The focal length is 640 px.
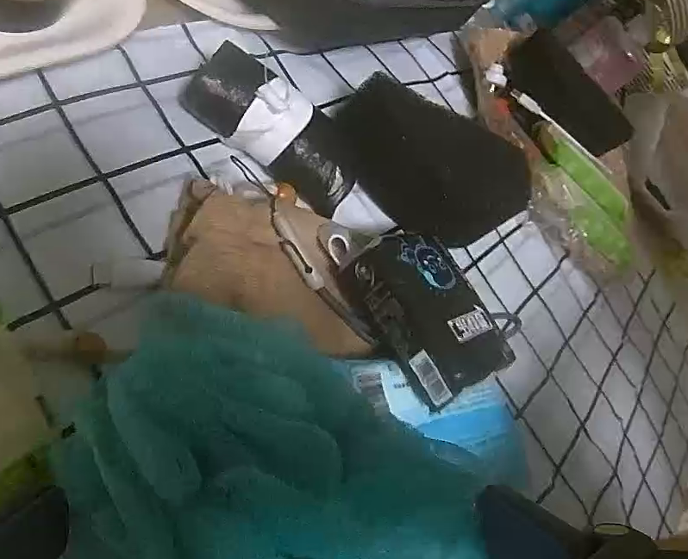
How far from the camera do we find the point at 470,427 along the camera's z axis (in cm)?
28.4

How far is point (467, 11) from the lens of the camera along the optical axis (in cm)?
41.5

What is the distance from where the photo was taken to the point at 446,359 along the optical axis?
0.25 m

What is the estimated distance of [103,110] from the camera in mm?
255

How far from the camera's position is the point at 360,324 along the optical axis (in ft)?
0.91

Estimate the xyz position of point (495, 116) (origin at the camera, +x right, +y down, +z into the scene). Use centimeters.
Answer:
(11.2, -12.0, 45.0)

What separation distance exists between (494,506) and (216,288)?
13.6 centimetres

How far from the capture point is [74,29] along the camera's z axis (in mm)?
257

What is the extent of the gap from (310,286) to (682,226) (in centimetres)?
49.1

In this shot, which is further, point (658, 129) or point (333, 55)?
point (658, 129)

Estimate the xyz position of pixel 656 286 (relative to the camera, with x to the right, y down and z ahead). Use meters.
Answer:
(0.299, 0.001, 0.559)

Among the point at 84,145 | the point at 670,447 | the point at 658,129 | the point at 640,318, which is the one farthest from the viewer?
the point at 658,129

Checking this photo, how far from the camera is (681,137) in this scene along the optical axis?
0.58m

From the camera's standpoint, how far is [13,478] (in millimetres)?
152

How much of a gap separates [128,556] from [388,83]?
0.851 ft

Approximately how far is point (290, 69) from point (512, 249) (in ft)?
0.59

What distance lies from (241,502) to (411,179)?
0.23m

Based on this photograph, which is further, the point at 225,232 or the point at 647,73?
the point at 647,73

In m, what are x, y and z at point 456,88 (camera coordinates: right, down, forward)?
(0.085, -0.143, 0.458)

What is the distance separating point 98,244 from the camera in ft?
0.74

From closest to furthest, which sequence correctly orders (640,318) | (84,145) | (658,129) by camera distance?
(84,145), (640,318), (658,129)

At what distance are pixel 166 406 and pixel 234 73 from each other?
0.583 feet
